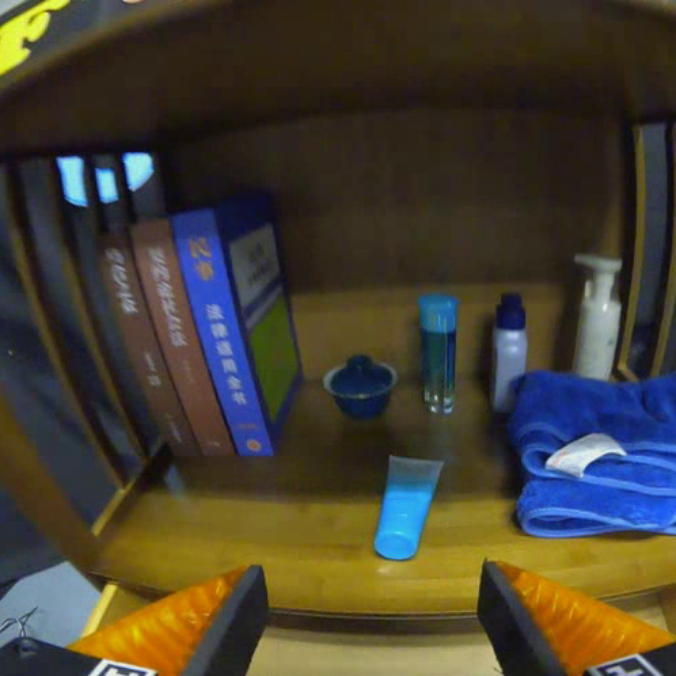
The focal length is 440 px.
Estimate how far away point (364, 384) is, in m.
0.437
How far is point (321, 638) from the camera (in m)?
0.348
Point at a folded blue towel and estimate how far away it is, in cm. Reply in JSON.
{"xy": [615, 451], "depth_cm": 26.8}
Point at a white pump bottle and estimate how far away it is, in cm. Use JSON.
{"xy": [597, 315], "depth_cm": 39.5}
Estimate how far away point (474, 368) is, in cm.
53.2
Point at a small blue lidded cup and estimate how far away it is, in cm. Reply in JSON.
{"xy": [360, 386], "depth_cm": 43.6}
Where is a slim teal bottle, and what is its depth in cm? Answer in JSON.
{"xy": [437, 350], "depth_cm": 42.4}
